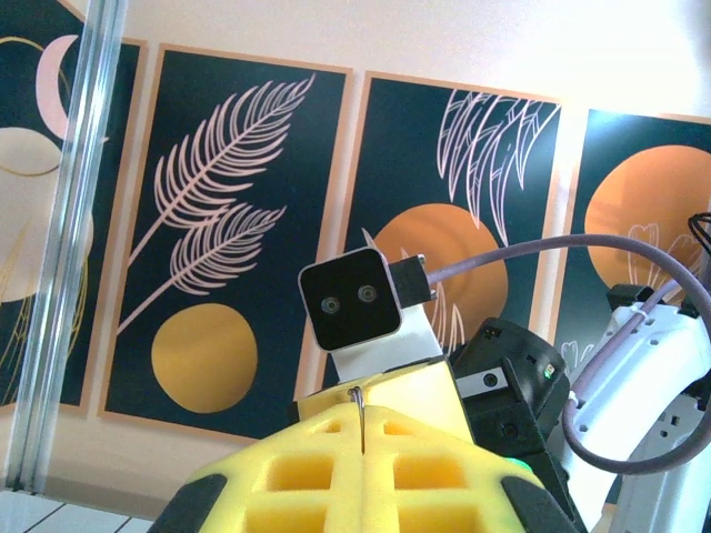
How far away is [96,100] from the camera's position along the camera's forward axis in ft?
2.329

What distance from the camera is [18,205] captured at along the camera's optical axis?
2.074ft

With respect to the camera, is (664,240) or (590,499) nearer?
(590,499)

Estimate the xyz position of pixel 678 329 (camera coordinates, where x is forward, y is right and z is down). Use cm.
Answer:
(32.5, 24.3, 4.5)

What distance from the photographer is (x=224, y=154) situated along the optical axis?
2.368 ft

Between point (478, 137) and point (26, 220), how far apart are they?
706 mm

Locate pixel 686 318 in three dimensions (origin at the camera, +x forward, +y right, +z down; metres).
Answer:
(0.329, 0.252, 0.037)

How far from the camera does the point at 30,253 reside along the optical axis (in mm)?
668

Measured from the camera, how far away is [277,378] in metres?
0.712

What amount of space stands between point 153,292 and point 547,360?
0.648 metres

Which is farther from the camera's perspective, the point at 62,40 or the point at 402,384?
the point at 62,40

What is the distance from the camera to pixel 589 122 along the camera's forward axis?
2.290 feet

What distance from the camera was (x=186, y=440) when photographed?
2.344 ft

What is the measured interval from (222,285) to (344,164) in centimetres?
28.1

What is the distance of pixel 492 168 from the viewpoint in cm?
70.3

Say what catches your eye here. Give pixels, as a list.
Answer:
- keyring (359,402)

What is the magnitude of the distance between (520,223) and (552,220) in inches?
2.02

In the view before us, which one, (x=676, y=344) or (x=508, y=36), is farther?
(x=508, y=36)
